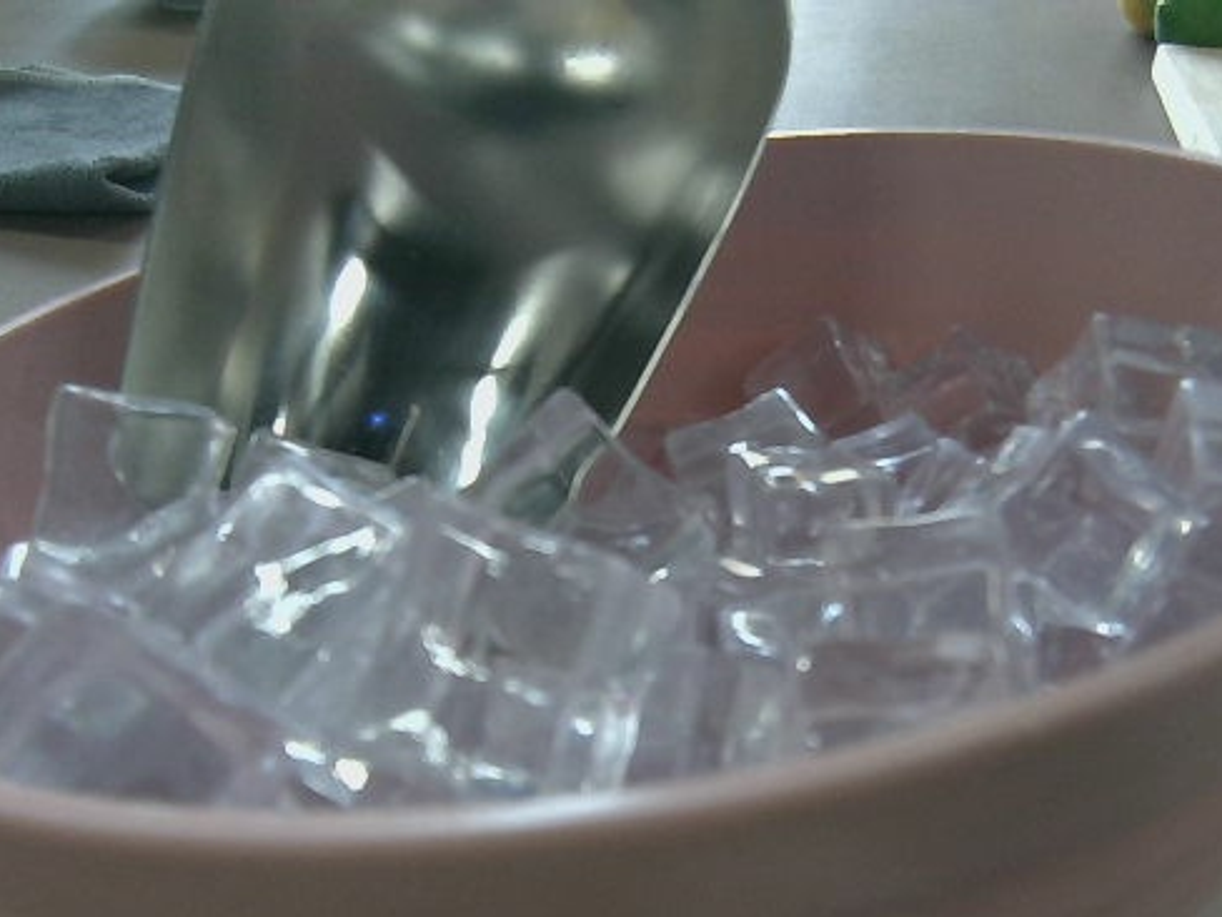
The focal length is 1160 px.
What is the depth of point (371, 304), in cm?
17.9
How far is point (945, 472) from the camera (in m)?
0.19
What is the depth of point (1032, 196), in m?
0.19
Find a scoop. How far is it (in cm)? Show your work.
Location: (439, 214)
Opposite edges: (174, 140), (701, 263)
Span in pixels = √((701 - 174)² + (263 - 140)²) = 541 px
Actual span ≈ 8.2 cm
Distance from the camera = focal length × actual span / span in pixels = 1160 × 8.2 / 541 = 17.6 cm
